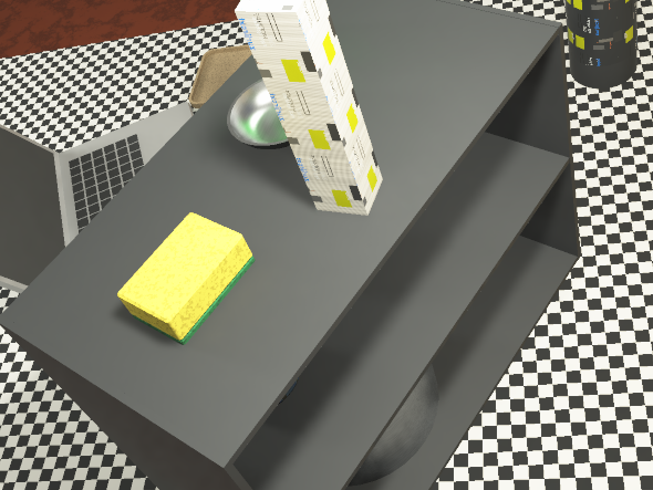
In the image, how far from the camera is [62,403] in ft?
3.622

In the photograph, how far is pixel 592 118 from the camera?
45.86 inches

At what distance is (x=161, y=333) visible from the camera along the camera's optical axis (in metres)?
0.685

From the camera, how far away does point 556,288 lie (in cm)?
101.3

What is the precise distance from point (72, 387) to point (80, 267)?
10.4 cm

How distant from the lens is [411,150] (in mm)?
736

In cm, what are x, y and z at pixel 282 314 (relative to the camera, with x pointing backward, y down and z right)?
(-66.6, 5.1, -3.2)

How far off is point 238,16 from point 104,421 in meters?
0.416

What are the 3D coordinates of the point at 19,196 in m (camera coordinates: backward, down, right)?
(-1.244, -0.067, -0.422)

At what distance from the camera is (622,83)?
1.189m

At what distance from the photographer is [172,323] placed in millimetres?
651

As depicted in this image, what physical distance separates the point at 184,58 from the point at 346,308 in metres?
0.931

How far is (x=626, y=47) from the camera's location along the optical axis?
1.147 meters

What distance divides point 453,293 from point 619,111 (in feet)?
1.534

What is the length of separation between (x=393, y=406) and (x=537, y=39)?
0.343m

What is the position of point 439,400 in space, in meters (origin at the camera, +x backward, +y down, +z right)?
(-0.964, 0.167, 0.121)

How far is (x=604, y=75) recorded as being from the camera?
117.5 cm

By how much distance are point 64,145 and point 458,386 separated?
77.7cm
